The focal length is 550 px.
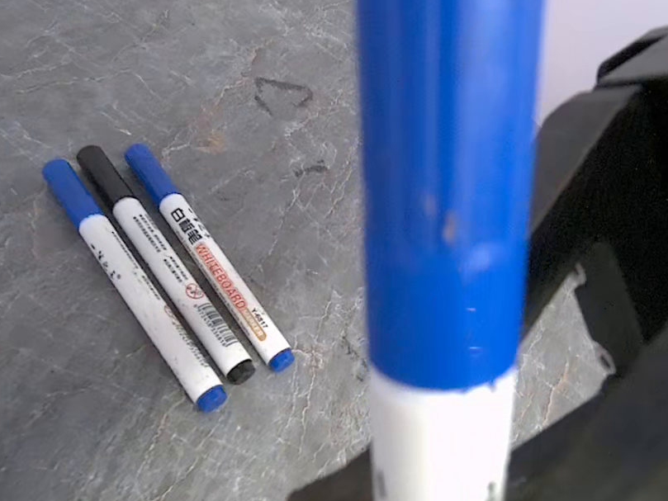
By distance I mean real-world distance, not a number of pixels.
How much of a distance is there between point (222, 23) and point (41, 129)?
16.1 cm

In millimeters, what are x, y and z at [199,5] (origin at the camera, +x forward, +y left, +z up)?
(439, 88, 156)

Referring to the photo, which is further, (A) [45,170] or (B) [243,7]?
(B) [243,7]

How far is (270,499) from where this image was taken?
0.808ft

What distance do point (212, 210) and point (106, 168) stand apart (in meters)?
0.055

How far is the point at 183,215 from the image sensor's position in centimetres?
31.0

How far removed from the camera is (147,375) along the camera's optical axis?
26.4 cm

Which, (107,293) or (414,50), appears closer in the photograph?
(414,50)

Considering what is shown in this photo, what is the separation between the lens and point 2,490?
0.219 meters

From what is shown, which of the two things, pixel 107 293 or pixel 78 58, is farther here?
pixel 78 58

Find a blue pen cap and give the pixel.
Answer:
(446,151)

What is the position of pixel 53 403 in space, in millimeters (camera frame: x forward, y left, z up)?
(244, 113, -61)

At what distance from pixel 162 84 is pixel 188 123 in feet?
0.099

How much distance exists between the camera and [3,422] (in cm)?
23.4

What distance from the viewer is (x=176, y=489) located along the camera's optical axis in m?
0.238

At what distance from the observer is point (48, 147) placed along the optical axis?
32.1 centimetres

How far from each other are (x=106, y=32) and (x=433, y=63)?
1.285 feet

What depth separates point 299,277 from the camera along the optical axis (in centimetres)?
32.9
